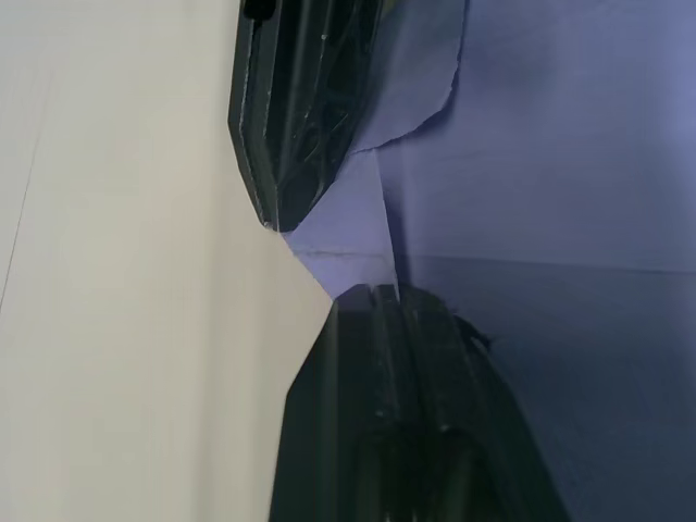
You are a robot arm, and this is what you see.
Operator: Could you tell me how far apart point (x=520, y=187) and point (x=297, y=222) really are? Answer in a sentence.
Robot: My estimate is 2.1 inches.
Operator: Which sits in front relative to the camera, point (x=5, y=247) or point (x=504, y=181)? Answer in a sentence.
Robot: Point (x=504, y=181) is closer.
Operator: Ranking point (x=297, y=222) and point (x=1, y=263) by distance from the camera, which comes out farther? Answer in a sentence.
Robot: Point (x=1, y=263) is farther.
Operator: Please compare point (x=353, y=271) and point (x=630, y=294) and say which is nearer to the camera. Answer in a sentence.
Robot: It's point (x=630, y=294).
Operator: Could you check if point (x=520, y=187) is closer to the camera than 8.2 inches?
Robot: Yes.
